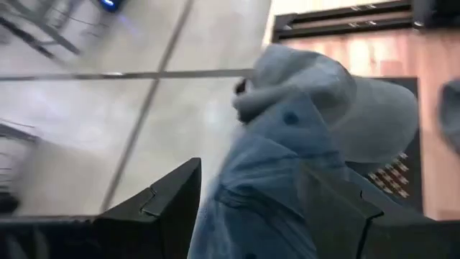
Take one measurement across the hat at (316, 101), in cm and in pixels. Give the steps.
Physical size ≈ 19.6 cm
Edge pixels: (252, 76), (412, 138)
Size in pixels = √((412 − 252)² + (138 − 76)²) = 172 px
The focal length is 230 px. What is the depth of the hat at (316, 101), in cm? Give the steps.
Distance from the camera = focal length × physical size ÷ size in pixels = 230 × 19.6 ÷ 172 = 26.2 cm
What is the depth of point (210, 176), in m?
1.472
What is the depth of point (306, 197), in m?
0.099
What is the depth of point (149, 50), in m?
2.314
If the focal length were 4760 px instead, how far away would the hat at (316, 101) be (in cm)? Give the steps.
Distance from the camera = focal length × physical size ÷ size in pixels = 4760 × 19.6 ÷ 172 = 542.4 cm
